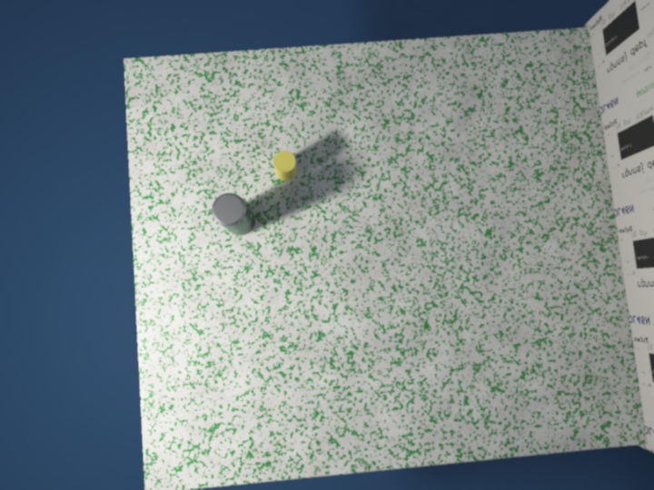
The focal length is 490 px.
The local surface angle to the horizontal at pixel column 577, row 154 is 0 deg.
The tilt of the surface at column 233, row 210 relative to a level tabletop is 0 deg.
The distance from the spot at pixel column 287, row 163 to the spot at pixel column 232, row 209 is 137 millimetres.
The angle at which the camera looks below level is 84 deg.
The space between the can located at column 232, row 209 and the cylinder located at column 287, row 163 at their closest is 79 millimetres.
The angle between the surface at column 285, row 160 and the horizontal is 0 deg.
